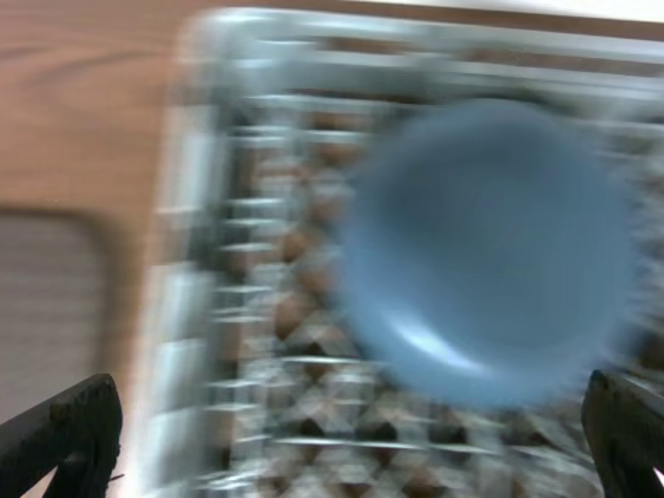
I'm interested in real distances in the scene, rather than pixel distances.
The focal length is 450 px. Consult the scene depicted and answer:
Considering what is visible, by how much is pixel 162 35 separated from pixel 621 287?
1.308 ft

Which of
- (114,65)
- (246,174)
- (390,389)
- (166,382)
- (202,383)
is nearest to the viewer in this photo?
(166,382)

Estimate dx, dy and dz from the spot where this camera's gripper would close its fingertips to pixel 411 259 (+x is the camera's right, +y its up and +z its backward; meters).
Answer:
(0.041, 0.028, -0.161)

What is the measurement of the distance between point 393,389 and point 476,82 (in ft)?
0.777

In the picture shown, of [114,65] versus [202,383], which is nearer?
[202,383]

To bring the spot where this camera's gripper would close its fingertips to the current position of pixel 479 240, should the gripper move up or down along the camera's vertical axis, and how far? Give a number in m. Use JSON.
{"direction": "up", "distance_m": 0.039}

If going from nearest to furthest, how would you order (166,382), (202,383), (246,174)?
(166,382), (202,383), (246,174)

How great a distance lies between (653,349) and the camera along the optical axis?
32.5 cm

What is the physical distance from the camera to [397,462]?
0.315m

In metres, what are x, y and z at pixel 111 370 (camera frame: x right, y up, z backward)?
(-0.161, -0.089, -0.337)

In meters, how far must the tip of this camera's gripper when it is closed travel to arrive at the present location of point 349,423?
0.241

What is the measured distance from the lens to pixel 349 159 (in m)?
0.354

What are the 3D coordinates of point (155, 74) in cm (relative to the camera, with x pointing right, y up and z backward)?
(-14.7, 14.7, -38.2)

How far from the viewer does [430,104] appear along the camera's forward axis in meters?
0.360

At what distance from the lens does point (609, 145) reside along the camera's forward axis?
1.159 feet

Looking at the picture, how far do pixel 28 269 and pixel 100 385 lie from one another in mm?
327

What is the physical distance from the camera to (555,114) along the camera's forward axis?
348 mm

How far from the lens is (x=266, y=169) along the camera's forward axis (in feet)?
1.162

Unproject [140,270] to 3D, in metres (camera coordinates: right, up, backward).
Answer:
(-0.146, -0.016, -0.351)

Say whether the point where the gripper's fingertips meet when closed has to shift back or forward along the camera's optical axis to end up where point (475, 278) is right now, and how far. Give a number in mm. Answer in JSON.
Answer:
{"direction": "forward", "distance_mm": 156}

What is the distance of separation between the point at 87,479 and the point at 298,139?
0.297 metres

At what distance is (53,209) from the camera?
36.0 centimetres

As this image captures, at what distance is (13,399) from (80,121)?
21.8 cm

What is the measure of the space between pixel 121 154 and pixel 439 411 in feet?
1.041

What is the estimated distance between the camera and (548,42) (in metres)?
0.299

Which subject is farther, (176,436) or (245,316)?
(245,316)

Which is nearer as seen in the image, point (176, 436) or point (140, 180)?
point (176, 436)
